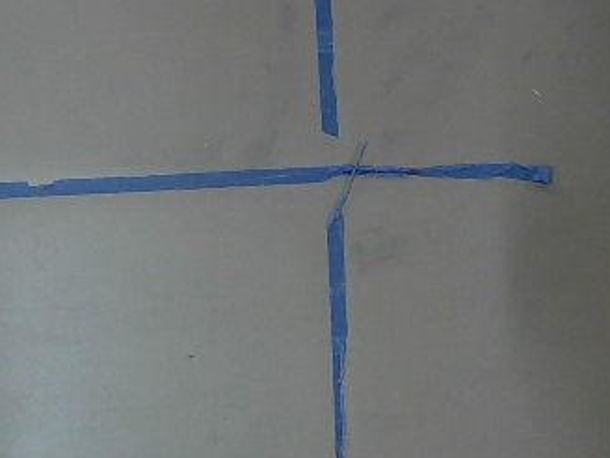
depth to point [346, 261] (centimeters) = 53.9
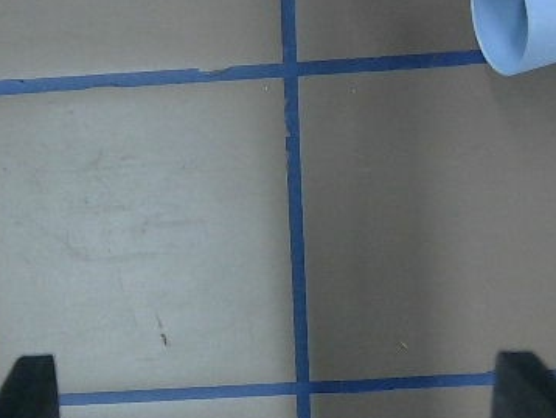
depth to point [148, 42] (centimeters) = 49.5
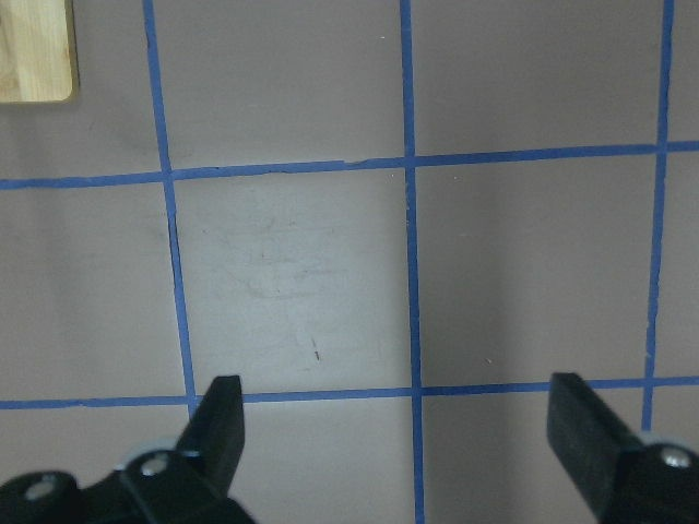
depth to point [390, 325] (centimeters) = 52.2
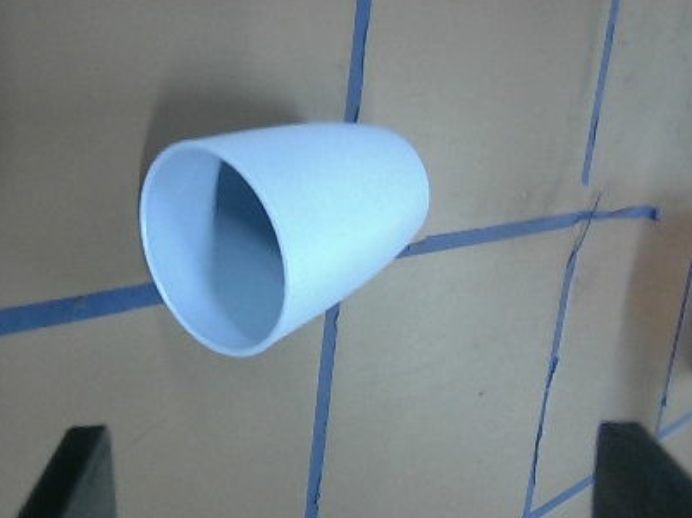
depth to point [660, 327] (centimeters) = 74.3
